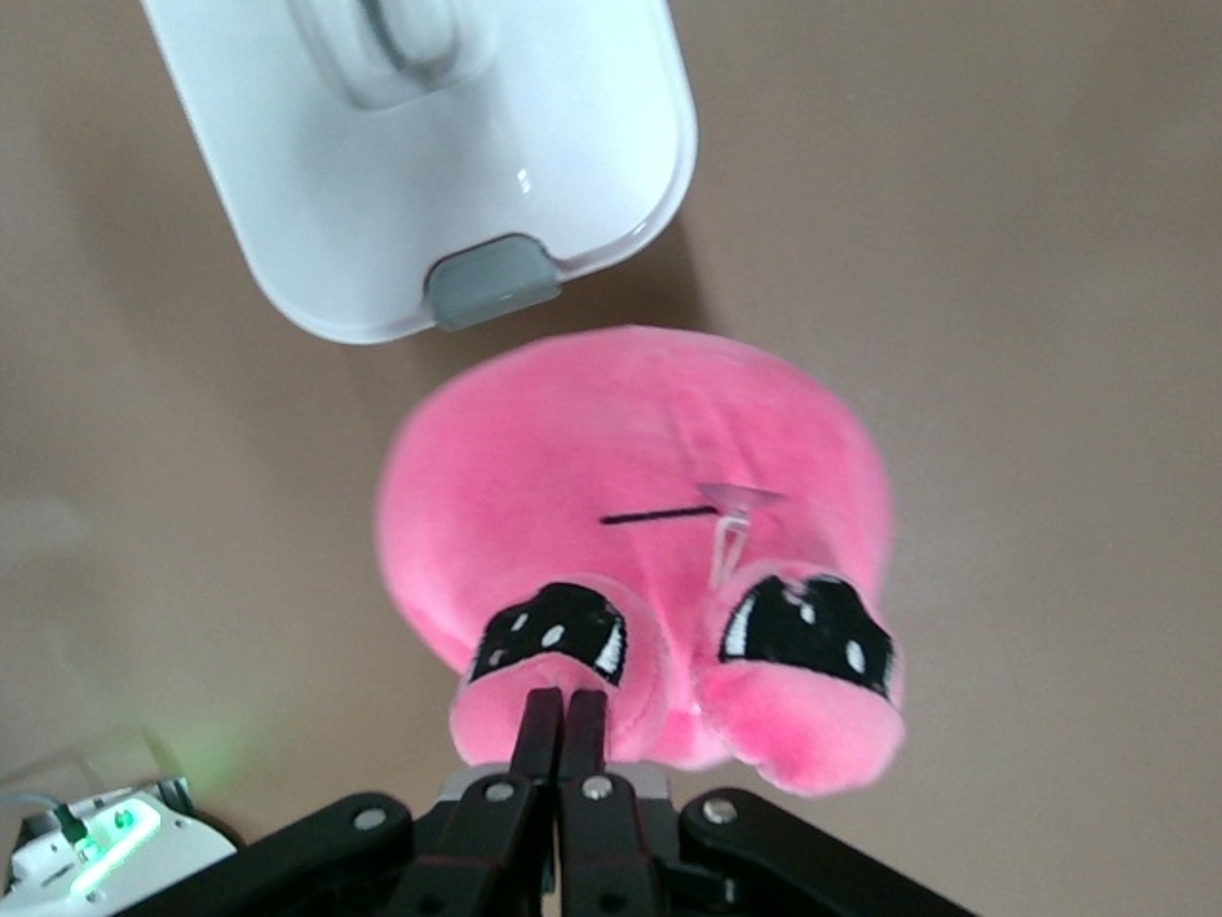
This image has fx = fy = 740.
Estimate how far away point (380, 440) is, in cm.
55.0
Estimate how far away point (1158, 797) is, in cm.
54.3
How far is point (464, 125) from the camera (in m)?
0.37
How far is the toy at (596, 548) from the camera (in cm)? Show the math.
Real size ≈ 15.3 cm
Opposite edges: (376, 528), (881, 575)
Apparent size = √((881 − 376)² + (575 − 528)²) = 507 px
Distance from the camera = focal length × real size ÷ apparent size = 740 × 15.3 ÷ 507 = 22.3 cm
